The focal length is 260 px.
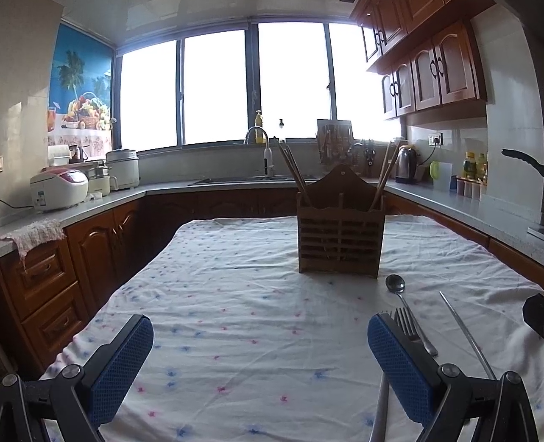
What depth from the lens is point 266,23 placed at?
1865 millimetres

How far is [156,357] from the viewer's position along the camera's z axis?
0.236 meters

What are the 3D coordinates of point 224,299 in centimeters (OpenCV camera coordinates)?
(-6.8, 11.4, 36.3)

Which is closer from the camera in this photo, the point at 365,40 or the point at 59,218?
the point at 59,218

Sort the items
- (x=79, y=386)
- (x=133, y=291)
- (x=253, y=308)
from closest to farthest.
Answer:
1. (x=79, y=386)
2. (x=253, y=308)
3. (x=133, y=291)

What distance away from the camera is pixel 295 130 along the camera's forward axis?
6.849 ft

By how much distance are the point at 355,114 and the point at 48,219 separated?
225.5cm

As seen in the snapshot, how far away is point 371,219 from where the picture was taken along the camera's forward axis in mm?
401

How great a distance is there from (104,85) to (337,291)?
8.395ft

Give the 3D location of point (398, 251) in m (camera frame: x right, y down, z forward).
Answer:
(0.278, 0.062, 0.523)

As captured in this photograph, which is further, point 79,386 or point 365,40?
point 365,40

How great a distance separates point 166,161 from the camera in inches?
81.20

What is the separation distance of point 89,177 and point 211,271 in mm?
1365

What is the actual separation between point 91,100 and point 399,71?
2.408 m

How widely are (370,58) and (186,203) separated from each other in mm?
1737

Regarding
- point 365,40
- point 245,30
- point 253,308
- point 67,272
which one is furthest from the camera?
point 245,30

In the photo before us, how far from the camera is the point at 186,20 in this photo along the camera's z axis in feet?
5.806

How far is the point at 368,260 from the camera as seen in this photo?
419mm

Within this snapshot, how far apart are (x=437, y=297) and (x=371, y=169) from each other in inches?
63.25

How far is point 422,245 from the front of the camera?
551 millimetres

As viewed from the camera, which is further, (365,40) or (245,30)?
(245,30)

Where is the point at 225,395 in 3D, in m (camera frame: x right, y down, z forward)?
(-0.040, 0.155, 0.194)

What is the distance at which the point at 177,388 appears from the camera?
0.196 m
